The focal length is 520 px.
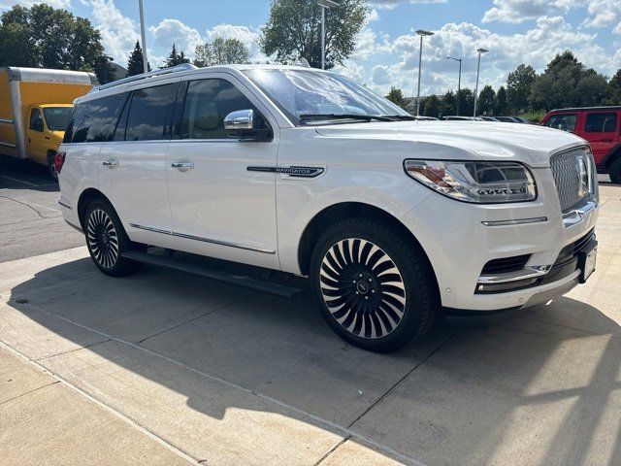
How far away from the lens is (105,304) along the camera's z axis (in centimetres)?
468

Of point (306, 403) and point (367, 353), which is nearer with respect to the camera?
point (306, 403)

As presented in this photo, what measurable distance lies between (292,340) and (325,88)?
2.05 meters

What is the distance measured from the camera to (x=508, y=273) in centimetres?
295

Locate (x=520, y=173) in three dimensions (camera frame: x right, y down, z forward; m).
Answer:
(1.18, -0.34, 2.94)

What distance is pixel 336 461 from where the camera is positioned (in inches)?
95.7

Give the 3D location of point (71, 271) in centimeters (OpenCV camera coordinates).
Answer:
(-265, 42, 580)

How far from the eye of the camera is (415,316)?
10.4 feet

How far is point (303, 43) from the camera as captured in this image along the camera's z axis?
5716 cm

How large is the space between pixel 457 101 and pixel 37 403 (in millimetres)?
63069

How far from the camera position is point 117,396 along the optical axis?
307 centimetres

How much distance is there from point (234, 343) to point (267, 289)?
45 cm

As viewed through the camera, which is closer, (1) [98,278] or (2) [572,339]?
(2) [572,339]

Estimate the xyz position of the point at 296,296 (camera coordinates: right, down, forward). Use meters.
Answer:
(-0.10, 0.45, 3.74)

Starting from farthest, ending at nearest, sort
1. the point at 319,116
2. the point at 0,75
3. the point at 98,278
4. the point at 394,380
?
the point at 0,75 > the point at 98,278 > the point at 319,116 > the point at 394,380

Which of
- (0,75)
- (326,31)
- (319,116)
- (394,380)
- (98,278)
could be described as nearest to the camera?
(394,380)

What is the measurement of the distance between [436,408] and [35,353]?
2738 mm

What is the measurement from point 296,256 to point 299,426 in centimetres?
131

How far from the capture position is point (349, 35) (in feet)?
187

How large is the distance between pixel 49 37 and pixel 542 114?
56.1 metres

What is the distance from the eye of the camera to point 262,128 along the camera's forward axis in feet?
12.3

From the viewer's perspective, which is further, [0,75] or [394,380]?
[0,75]

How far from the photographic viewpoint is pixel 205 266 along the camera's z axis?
4613 millimetres
